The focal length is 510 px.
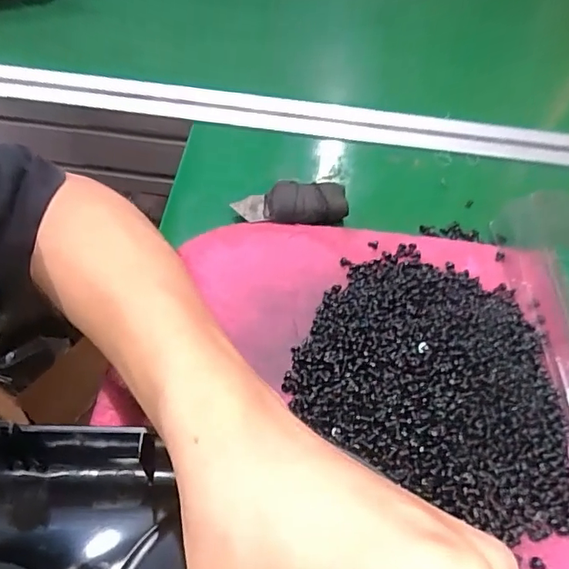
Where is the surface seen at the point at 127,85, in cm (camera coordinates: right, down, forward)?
(-12.7, -15.9, 42.0)

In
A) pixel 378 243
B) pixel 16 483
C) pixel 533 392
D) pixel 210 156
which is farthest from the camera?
pixel 210 156

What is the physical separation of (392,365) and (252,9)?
3.154 feet

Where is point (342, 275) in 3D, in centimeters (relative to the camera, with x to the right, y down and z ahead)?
(3.3, -0.4, 29.9)

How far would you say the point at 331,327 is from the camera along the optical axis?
268 mm

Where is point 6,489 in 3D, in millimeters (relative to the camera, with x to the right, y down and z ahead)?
(-116, 85, 202)

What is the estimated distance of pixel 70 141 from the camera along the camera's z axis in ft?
1.410

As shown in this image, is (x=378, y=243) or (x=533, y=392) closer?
(x=533, y=392)

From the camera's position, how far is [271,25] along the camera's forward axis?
109.3 cm

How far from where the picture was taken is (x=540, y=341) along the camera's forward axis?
27.5 centimetres

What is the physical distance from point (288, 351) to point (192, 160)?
173 mm

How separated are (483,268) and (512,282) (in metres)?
0.018

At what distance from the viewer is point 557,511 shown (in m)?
0.226

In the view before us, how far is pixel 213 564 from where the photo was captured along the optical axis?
125 mm

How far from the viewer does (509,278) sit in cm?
30.8

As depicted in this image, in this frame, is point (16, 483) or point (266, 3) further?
point (266, 3)

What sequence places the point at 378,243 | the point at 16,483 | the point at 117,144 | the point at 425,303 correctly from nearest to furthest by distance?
the point at 16,483 < the point at 425,303 < the point at 378,243 < the point at 117,144

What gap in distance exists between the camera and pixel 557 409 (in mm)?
244

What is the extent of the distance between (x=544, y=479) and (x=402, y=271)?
0.127 meters

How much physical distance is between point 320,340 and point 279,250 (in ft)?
0.230

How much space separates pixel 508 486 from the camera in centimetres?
22.7

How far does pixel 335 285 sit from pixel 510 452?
0.401 ft

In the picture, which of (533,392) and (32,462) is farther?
(533,392)
